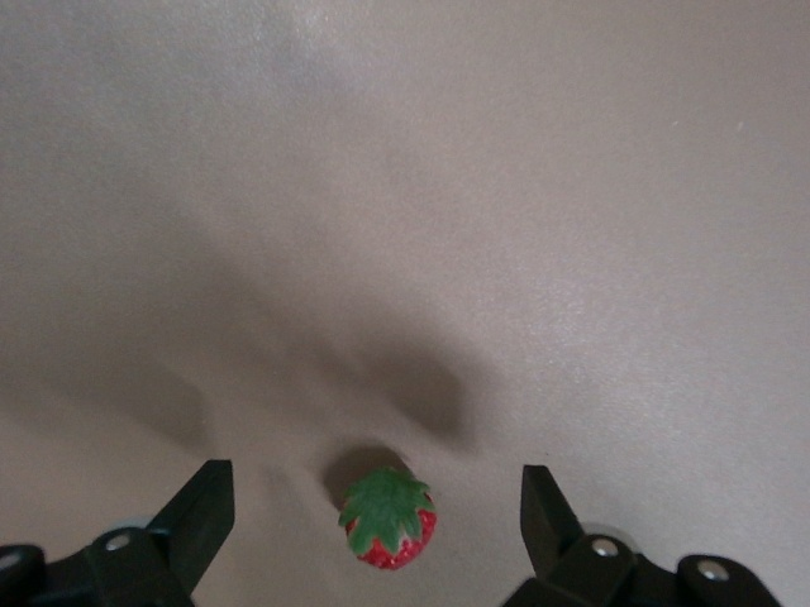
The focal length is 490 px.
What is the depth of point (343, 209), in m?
0.157
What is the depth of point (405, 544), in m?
0.156
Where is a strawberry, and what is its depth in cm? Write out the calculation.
Location: (389, 512)
Endpoints: (343, 507), (433, 530)
Apparent size = √((433 − 343)² + (530 − 507)²) = 93 px
Real size ≈ 3.1 cm
Distance = focal length × real size / apparent size = 490 × 3.1 / 93 = 16.3 cm
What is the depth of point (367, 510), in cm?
15.9
